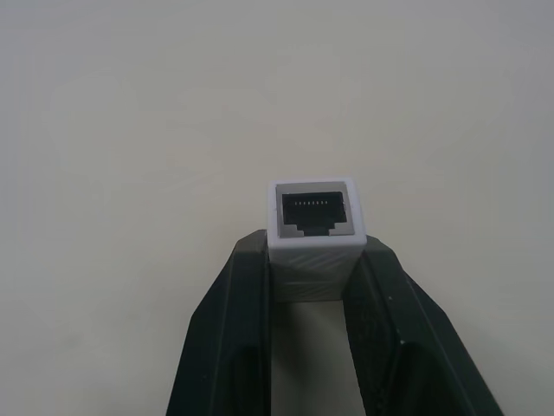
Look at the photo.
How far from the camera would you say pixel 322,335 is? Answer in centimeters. That's 8.9 centimeters.
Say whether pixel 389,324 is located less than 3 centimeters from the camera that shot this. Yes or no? no
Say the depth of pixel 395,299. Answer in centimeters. 6.4 centimeters, roughly.
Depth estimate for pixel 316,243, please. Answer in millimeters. Approximately 74 millimeters.
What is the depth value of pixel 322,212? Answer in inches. 3.1 inches or so.
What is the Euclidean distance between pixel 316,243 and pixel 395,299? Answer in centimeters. Around 1.9 centimeters, point to point.
